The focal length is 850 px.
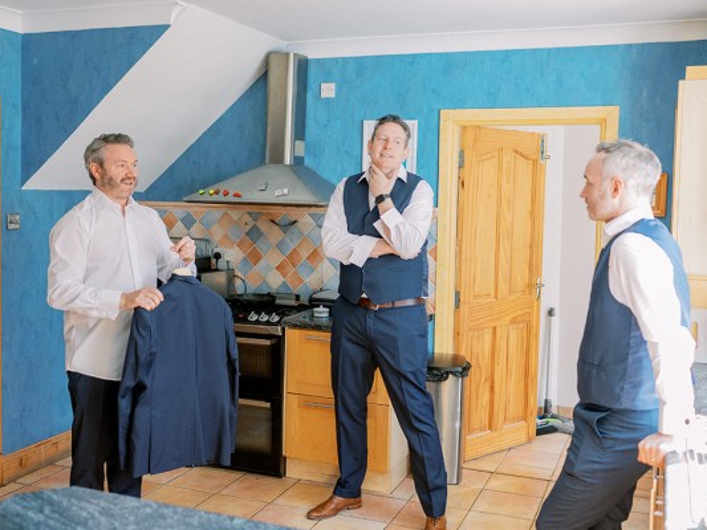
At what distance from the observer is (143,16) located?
13.6 ft

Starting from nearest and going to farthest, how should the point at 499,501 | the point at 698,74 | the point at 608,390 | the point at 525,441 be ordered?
the point at 608,390, the point at 698,74, the point at 499,501, the point at 525,441

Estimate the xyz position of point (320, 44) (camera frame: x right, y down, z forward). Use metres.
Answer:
(-0.19, -1.28, 4.93)

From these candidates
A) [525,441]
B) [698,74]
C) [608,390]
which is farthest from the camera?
[525,441]

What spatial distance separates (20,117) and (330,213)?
184cm

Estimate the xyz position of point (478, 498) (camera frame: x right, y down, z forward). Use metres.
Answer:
(0.63, 1.19, 4.35)

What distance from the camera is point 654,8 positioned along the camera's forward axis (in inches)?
156

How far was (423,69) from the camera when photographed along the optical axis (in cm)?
474

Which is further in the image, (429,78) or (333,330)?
(429,78)

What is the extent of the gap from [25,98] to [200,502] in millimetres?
2286

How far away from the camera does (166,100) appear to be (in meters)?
4.65

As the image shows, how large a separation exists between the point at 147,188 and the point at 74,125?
97 centimetres

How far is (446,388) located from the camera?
453 cm

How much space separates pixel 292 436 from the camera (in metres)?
4.51

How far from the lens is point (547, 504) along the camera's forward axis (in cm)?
263

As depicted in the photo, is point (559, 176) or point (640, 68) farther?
point (559, 176)

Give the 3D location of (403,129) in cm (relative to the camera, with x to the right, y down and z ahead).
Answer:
(22, -59, 371)

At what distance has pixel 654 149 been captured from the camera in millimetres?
4333

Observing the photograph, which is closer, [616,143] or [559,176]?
[616,143]

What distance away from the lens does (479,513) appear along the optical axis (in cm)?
415

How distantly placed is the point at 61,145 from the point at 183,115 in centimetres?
77

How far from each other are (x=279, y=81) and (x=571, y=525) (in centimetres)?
314

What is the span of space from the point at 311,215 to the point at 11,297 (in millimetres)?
1714
